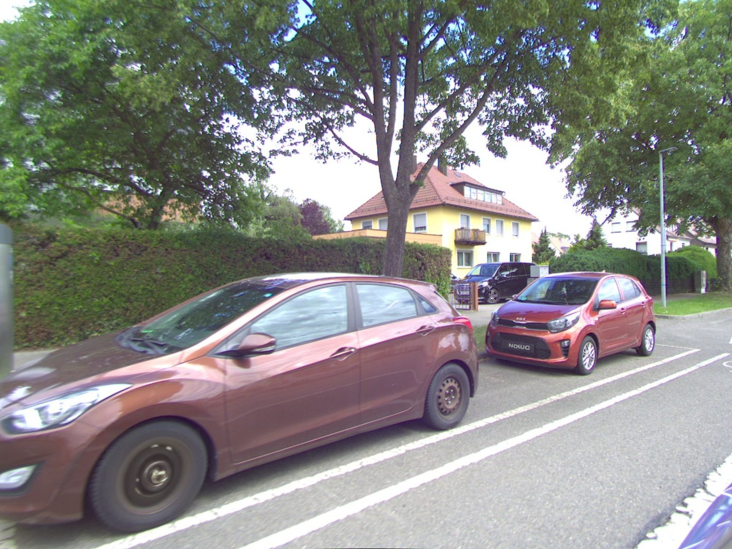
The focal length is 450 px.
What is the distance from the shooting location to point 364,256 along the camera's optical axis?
11.8 m

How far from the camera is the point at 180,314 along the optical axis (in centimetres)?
392

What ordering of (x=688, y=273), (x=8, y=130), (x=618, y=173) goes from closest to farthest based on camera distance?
(x=8, y=130) → (x=618, y=173) → (x=688, y=273)

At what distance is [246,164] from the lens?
10682 mm

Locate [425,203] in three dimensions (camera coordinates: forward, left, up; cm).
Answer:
(3574, -473, 541)

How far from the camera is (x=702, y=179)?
18559 mm

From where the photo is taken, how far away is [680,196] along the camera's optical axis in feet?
64.1

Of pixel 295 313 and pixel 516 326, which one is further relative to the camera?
pixel 516 326

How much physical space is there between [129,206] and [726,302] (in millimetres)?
22945

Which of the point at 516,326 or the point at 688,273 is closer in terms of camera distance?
the point at 516,326

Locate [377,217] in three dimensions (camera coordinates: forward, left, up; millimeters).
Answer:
(40000, -1027, 4859)

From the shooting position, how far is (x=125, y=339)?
151 inches

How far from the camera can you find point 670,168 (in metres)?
19.7

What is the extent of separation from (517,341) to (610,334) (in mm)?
1506

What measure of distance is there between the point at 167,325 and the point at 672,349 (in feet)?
29.8

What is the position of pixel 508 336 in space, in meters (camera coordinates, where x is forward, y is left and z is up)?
(7.04, -2.21, -0.93)

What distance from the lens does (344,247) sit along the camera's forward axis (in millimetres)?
11451

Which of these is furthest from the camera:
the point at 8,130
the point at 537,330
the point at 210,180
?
the point at 210,180

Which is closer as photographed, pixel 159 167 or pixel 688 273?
pixel 159 167

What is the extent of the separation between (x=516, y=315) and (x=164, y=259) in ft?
21.2

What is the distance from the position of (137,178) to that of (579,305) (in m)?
9.28

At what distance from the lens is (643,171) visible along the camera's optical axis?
22.2 meters

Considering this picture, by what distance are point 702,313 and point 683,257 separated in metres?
16.8
